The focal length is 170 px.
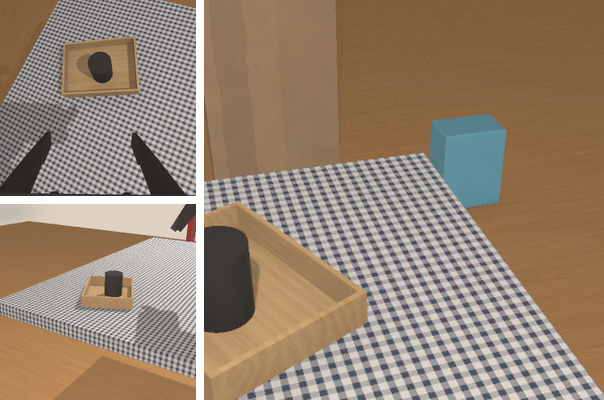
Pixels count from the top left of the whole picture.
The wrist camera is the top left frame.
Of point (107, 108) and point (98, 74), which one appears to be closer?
point (98, 74)

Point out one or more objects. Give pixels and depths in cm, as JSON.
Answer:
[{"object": "cylinder", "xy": [100, 67], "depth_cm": 29.2}, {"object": "tray", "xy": [83, 77], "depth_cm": 35.0}]

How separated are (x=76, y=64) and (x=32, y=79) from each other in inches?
4.22

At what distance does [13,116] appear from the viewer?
1.162 feet

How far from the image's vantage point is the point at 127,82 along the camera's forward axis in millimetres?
334

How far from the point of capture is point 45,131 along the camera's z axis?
33.7cm

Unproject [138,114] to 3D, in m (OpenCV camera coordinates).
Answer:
(0.077, 0.031, 0.321)

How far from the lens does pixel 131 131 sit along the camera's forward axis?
1.033 ft

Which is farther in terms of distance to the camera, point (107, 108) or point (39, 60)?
point (39, 60)

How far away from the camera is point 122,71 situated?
1.119ft

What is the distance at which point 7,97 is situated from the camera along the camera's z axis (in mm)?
367

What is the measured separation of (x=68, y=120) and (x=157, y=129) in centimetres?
17.3

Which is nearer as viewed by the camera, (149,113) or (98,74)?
(98,74)

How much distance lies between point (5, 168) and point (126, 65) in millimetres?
325

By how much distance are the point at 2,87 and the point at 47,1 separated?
76.8 centimetres

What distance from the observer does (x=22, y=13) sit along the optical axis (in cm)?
133.1

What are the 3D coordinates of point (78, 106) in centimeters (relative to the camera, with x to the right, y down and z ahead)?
(-3.9, 1.7, 34.0)

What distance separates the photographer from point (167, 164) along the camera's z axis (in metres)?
0.294
